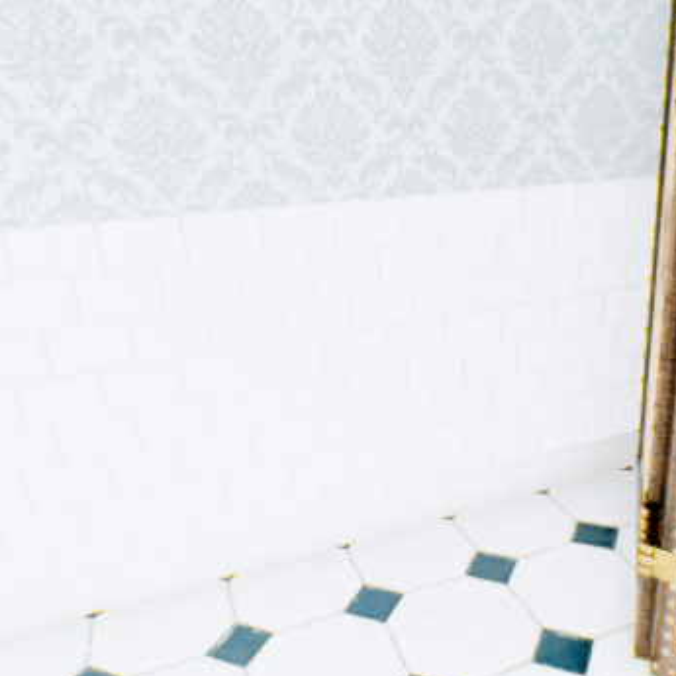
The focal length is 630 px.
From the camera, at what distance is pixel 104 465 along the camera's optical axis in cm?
193

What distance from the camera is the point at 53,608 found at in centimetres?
199

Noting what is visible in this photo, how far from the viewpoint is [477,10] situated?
1.91 meters

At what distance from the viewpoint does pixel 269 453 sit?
2062 millimetres

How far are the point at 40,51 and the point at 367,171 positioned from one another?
0.87m

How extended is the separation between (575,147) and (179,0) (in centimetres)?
127

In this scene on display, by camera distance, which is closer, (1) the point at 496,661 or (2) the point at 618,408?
(1) the point at 496,661

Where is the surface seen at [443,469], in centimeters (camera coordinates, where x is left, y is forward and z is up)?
(-40, 226, -49)

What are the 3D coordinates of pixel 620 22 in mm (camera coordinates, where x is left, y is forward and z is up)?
(-922, 2030, 1010)

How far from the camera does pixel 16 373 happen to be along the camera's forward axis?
1.81m

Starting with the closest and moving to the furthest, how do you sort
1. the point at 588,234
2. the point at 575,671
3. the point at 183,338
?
the point at 575,671 < the point at 183,338 < the point at 588,234

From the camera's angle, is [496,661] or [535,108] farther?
[535,108]

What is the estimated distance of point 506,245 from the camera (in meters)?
2.11

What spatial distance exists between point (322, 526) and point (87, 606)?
774 millimetres

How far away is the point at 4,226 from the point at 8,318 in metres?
0.24

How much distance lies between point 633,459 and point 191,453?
1.78m

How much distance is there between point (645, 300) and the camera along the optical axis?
2321mm

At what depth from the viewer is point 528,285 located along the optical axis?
85.4 inches

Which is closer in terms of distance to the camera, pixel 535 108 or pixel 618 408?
pixel 535 108

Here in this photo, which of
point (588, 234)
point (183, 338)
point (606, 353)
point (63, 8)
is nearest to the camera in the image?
point (63, 8)

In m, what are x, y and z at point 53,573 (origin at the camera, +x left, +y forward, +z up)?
(0.86, 1.97, -0.73)

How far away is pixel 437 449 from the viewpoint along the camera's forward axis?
2.23m

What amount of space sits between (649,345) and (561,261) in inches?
17.8
